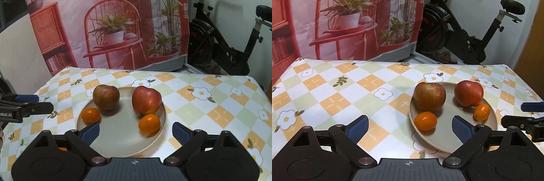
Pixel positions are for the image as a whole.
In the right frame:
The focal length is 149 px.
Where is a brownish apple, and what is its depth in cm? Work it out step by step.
Location: (429, 96)
Opposite edges: (412, 95), (445, 98)
Apparent size = √((445 − 412)² + (98 − 95)²) = 33 px
Actual size ≈ 6.4 cm
Distance from the camera = focal length × actual size ÷ apparent size = 149 × 6.4 ÷ 33 = 28.9 cm
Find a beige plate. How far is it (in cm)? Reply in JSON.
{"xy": [444, 123], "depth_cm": 28.7}
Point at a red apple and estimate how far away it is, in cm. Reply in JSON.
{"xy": [469, 93], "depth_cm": 29.8}
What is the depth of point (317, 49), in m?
0.642
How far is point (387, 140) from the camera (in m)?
0.246
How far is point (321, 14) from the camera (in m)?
0.563
